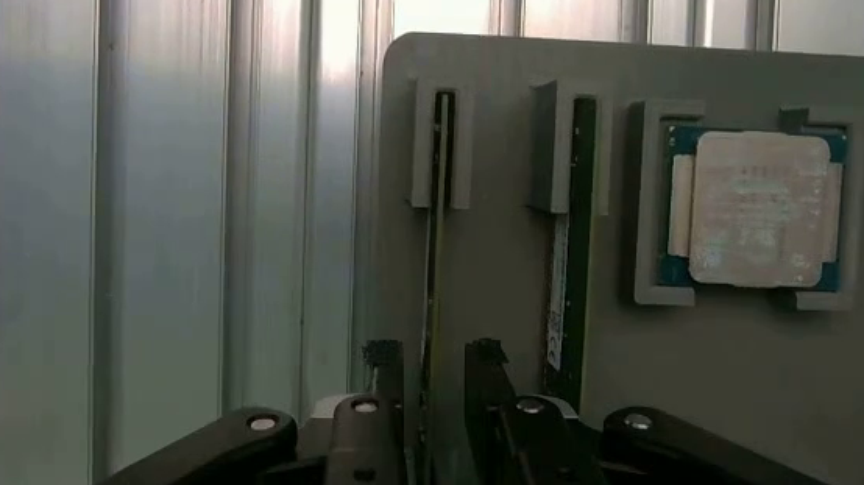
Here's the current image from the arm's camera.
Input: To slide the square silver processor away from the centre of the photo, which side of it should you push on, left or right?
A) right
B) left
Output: B
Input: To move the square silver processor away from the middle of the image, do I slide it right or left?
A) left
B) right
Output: B
